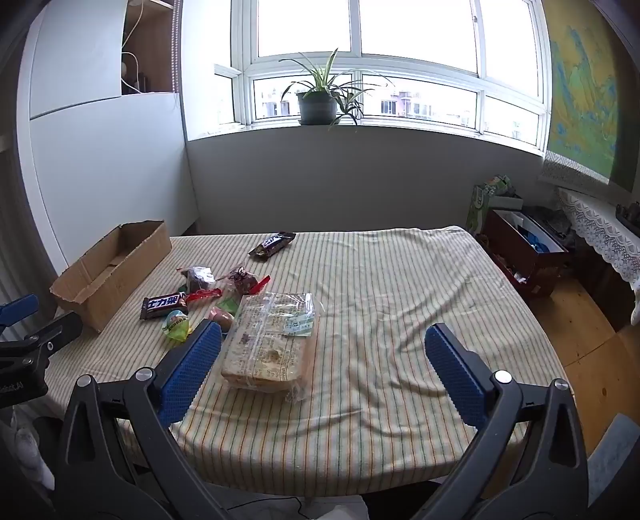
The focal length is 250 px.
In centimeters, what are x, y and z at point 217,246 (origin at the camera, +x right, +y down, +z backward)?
(-20.4, -1.1, -45.4)

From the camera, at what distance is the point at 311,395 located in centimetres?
20.9

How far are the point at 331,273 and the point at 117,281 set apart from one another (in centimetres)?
35.3

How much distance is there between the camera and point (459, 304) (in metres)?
0.294

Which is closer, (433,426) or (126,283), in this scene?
(433,426)

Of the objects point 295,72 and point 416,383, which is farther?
point 295,72

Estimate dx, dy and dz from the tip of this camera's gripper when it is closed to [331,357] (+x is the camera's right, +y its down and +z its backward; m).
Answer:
(0.009, 0.076, -0.118)

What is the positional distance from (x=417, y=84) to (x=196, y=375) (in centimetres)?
175.5

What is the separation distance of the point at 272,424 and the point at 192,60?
1133 mm

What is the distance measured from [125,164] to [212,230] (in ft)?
1.659

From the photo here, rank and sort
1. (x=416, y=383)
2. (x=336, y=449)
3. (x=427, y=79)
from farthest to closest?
(x=427, y=79) > (x=416, y=383) > (x=336, y=449)

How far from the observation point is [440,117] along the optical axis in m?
1.347

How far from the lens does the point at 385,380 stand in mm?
217

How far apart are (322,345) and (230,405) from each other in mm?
121

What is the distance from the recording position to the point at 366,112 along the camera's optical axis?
1376 millimetres

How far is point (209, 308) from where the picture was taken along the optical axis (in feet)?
1.041

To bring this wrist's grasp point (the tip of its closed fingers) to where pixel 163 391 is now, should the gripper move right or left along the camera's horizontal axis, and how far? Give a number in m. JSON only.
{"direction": "left", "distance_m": 0.050}

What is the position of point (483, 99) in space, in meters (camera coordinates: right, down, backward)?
(1.132, -1.070, -1.187)

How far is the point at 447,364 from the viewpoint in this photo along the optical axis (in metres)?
0.079

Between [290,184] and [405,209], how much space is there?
0.439m

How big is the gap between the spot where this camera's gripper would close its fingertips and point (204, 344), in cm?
6.4

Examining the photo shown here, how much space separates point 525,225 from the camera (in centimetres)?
65.7

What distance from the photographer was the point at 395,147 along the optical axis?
77.2 centimetres

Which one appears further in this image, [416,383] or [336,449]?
[416,383]

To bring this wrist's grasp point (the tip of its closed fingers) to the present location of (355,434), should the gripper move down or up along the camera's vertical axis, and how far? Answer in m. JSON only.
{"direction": "down", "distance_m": 0.123}

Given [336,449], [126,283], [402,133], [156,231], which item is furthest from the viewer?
[402,133]

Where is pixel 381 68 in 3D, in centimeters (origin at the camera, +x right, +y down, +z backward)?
(36.5, -113.0, -117.0)
